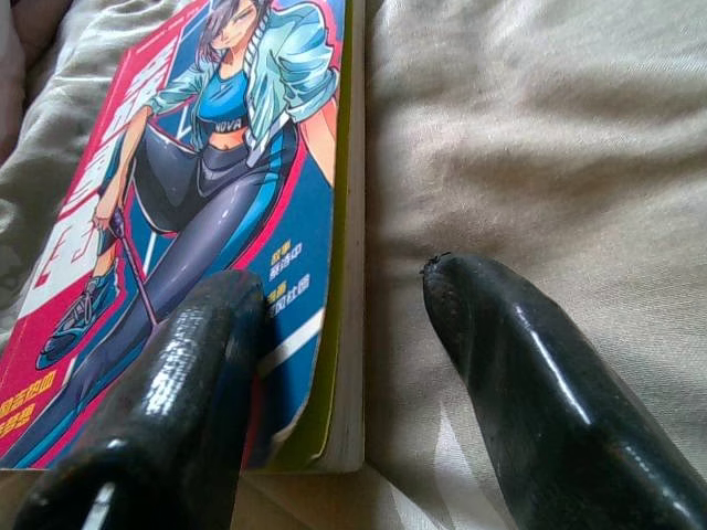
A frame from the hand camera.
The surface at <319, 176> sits 10.7cm from the camera.
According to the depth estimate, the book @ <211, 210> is 13.2cm from the camera.
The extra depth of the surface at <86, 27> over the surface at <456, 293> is 17.8cm.
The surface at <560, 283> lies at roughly 9.3cm from the camera.
